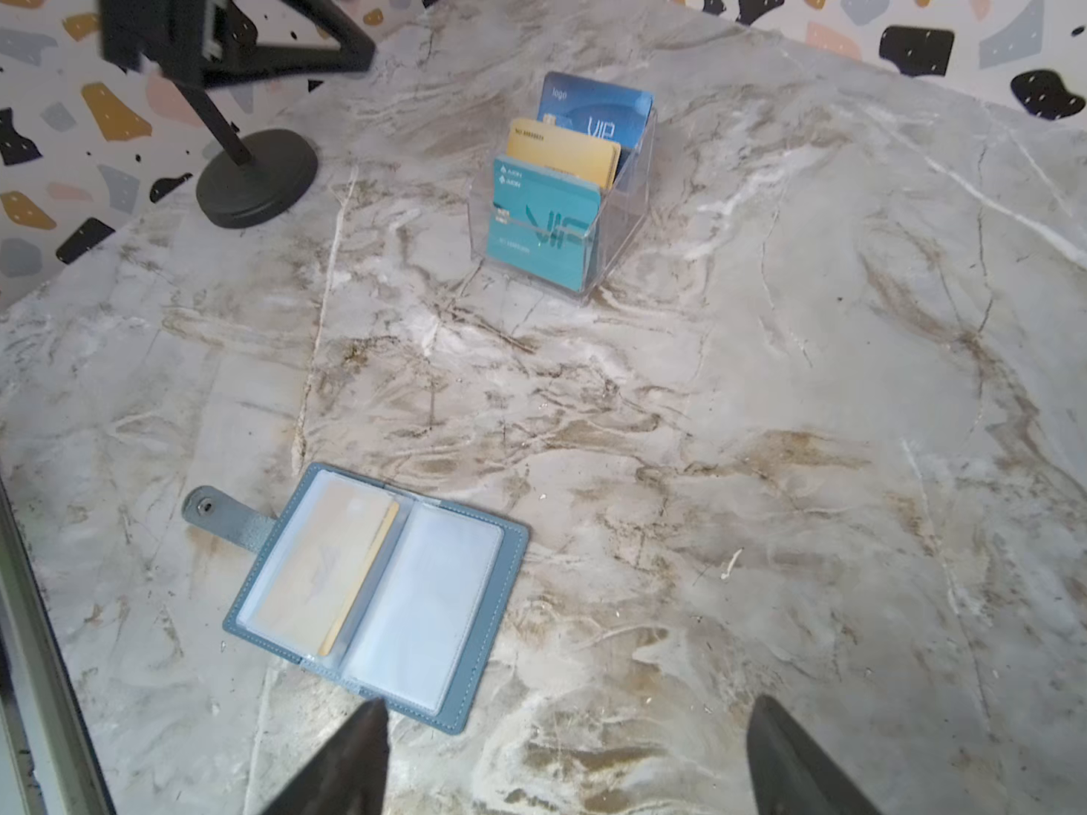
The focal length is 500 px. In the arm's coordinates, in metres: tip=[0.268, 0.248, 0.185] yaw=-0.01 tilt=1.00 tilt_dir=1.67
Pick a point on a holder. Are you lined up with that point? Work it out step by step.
Holder: at (428, 609)
Going straight down, the gripper lands at: (620, 739)
Gap right in the picture ~ -0.099 m
Gap up in the picture ~ 0.058 m
Picture right, in the arm's axes = (cos(yaw), sin(yaw)) = (cos(-0.01), sin(-0.01)) = (1.000, -0.010)
Picture up, in the arm's axes = (-sin(yaw), cos(yaw)) = (0.010, 1.000)
Move = gap right * picture right + gap up * picture up = -0.099 * (1.000, -0.010) + 0.058 * (0.010, 1.000) = (-0.098, 0.059) m
Target = tip + move = (0.268, 0.248) + (-0.098, 0.059) = (0.170, 0.307) m
Length of the move = sqrt((-0.098)**2 + 0.059**2) = 0.114 m
Lined up (within 0.02 m)? 0.114 >= 0.02, so no
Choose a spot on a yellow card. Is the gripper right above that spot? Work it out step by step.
Yellow card: at (321, 570)
Going straight down, the gripper lands at: (620, 739)
Gap right in the picture ~ -0.167 m
Gap up in the picture ~ 0.081 m
Picture right, in the arm's axes = (cos(yaw), sin(yaw)) = (cos(-0.01), sin(-0.01)) = (1.000, -0.010)
Picture up, in the arm's axes = (-sin(yaw), cos(yaw)) = (0.010, 1.000)
Move = gap right * picture right + gap up * picture up = -0.167 * (1.000, -0.010) + 0.081 * (0.010, 1.000) = (-0.166, 0.083) m
Target = tip + move = (0.268, 0.248) + (-0.166, 0.083) = (0.102, 0.331) m
Length of the move = sqrt((-0.166)**2 + 0.083**2) = 0.186 m
Lined up (within 0.02 m)? 0.186 >= 0.02, so no
